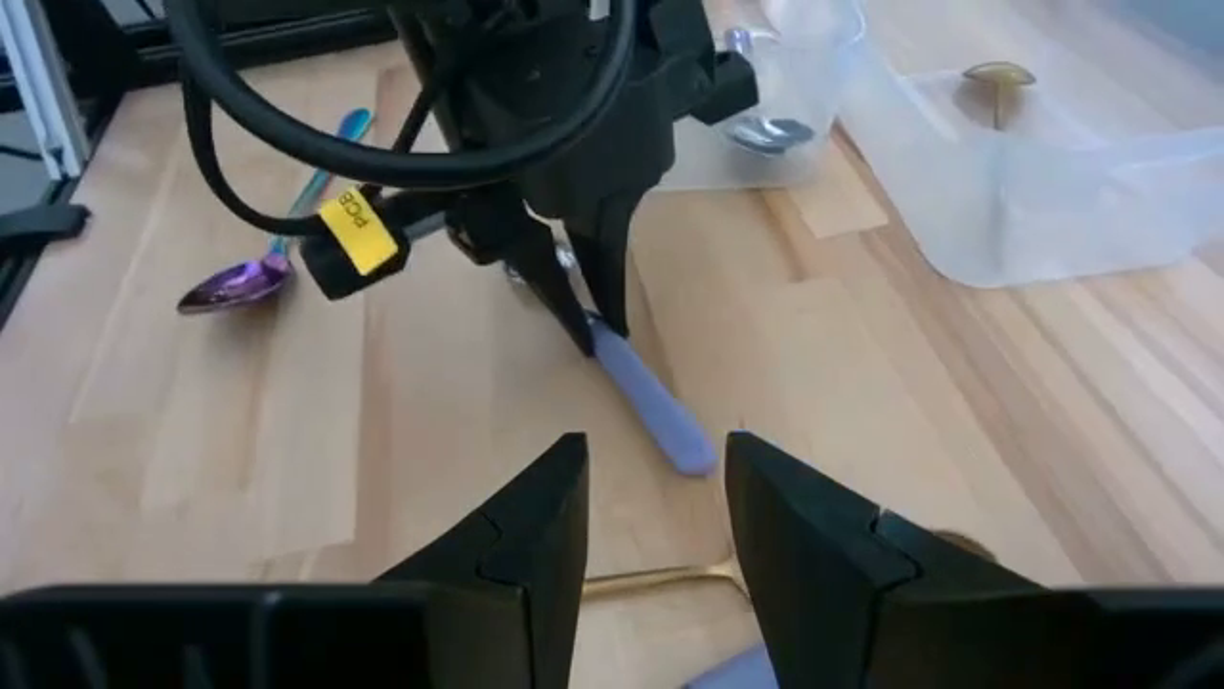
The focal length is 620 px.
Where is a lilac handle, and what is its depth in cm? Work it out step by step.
Location: (670, 420)
Edges: (598, 320), (705, 473)
Span in pixels = √((705 − 598)² + (473 − 320)²) = 187 px
True span ≈ 8.2 cm
Depth = focal length × true span ÷ span in pixels = 620 × 8.2 ÷ 187 = 27.2 cm
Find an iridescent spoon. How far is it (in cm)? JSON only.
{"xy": [253, 280], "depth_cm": 31.7}
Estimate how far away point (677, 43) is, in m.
0.225
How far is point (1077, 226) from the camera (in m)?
0.260
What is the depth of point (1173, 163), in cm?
23.5
